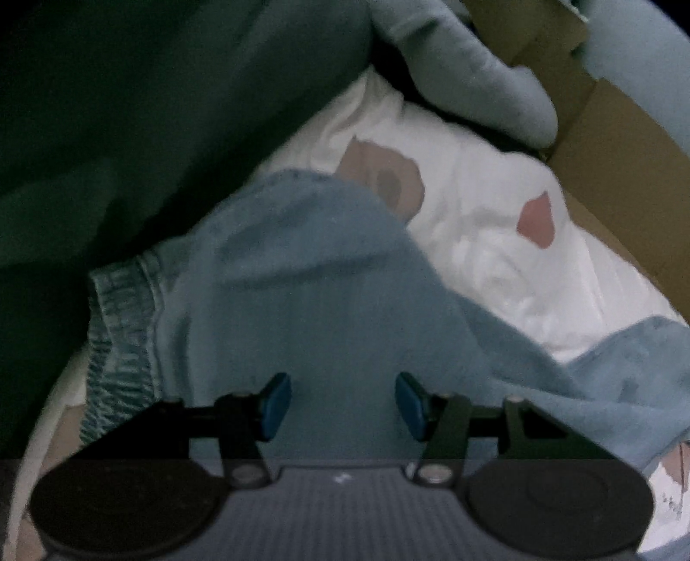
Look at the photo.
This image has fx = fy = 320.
Of the two, the point at (204, 175) and the point at (96, 168), the farther is the point at (204, 175).
From the lens, the point at (402, 95) is about 27 centimetres away.
In the real scene, the point at (204, 175) and the point at (559, 304) are separated by 30 centimetres, point to point.
